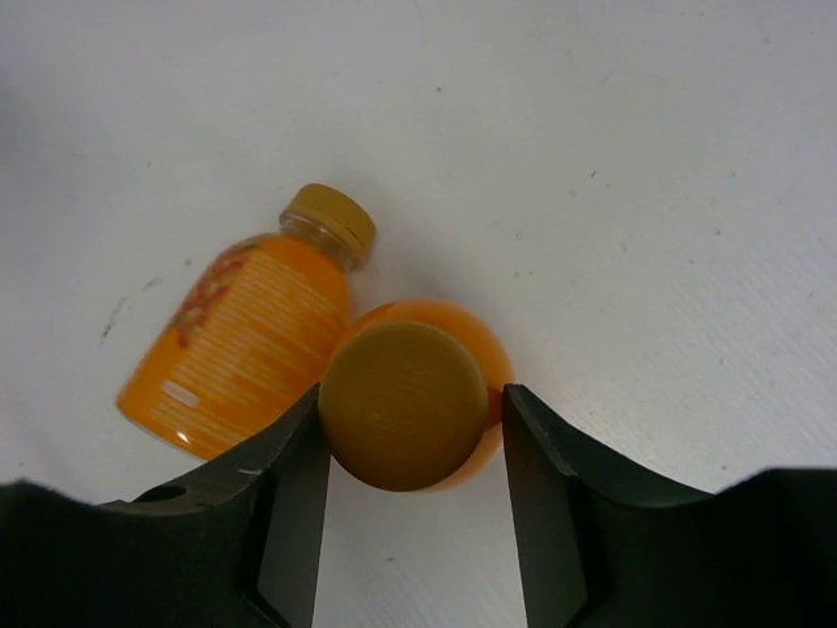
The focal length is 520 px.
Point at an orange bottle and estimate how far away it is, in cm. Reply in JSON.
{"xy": [251, 339], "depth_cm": 17.8}
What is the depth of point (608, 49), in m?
0.247
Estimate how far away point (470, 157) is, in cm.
24.8
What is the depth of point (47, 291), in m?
0.269
